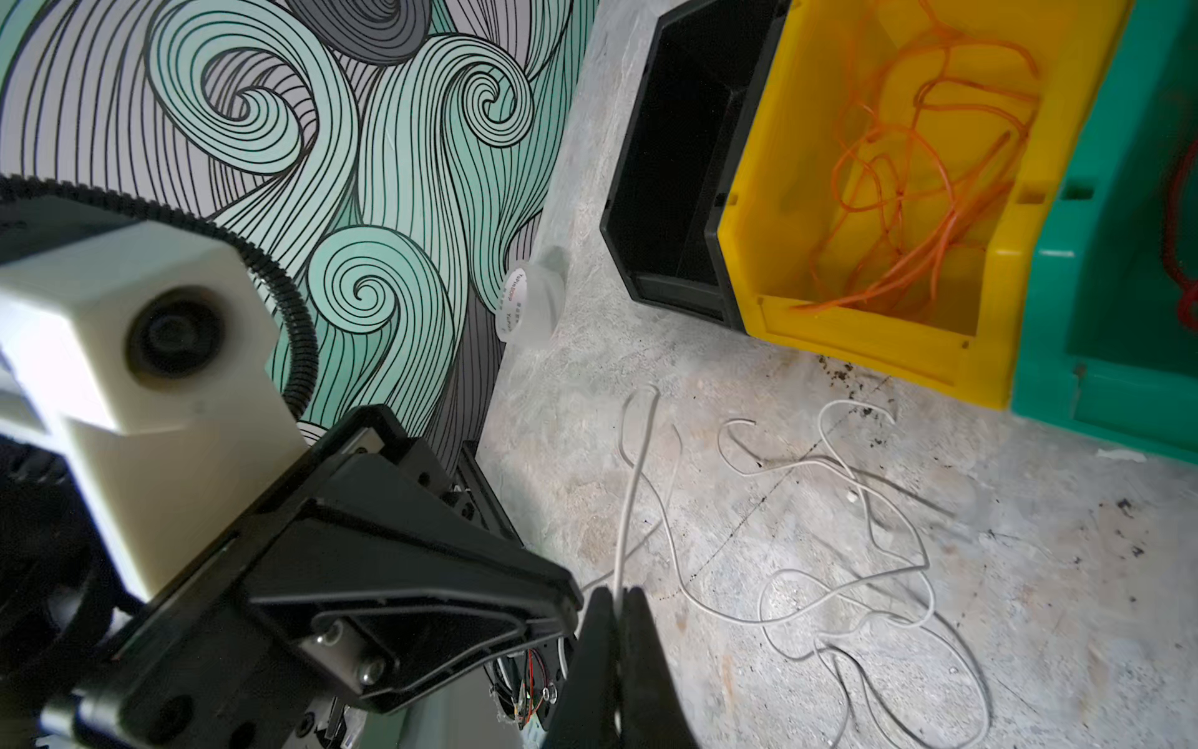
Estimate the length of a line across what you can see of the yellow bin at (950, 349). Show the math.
Physical size ≈ 12.4 cm
Edges: (757, 110), (1052, 202)
Apparent size = √((1052 − 757)² + (202 − 110)²) = 309 px
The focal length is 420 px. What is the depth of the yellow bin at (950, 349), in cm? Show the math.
Depth = focal length × physical size ÷ apparent size = 420 × 12.4 ÷ 309 = 16.9 cm
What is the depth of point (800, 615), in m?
0.228
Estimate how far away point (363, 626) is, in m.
0.120
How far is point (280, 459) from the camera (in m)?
0.134
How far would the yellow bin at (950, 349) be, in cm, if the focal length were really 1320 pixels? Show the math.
Depth = focal length × physical size ÷ apparent size = 1320 × 12.4 ÷ 309 = 53.0 cm
